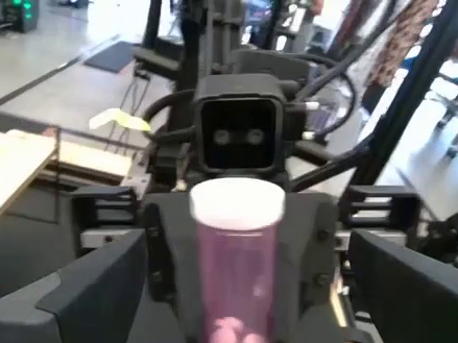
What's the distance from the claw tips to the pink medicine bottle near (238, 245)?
0.005 meters
